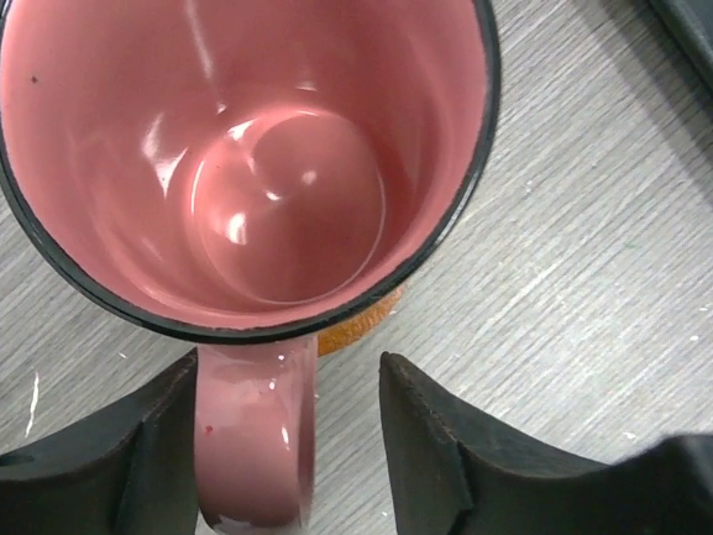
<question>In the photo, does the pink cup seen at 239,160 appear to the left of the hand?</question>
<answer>yes</answer>
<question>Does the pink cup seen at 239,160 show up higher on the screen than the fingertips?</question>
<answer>yes</answer>
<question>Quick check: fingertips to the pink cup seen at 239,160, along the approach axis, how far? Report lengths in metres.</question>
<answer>0.056m</answer>
